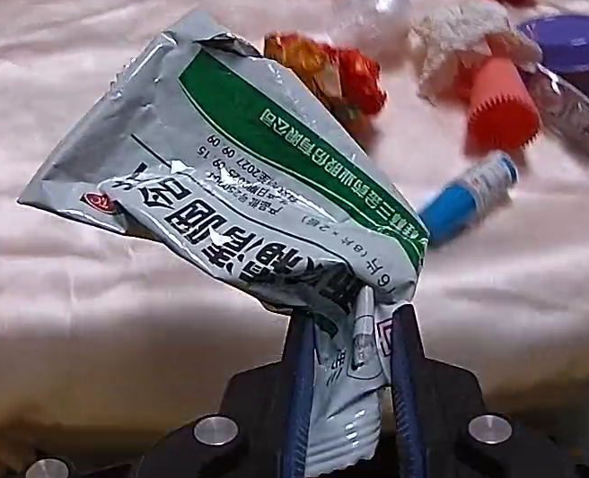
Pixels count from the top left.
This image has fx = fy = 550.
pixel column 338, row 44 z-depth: 29 cm
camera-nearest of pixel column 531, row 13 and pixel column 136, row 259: pixel column 136, row 259
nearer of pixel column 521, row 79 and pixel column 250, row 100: pixel column 250, row 100
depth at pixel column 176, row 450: 7 cm
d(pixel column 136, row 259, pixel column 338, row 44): 16 cm
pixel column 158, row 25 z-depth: 29 cm
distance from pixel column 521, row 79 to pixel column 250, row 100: 18 cm
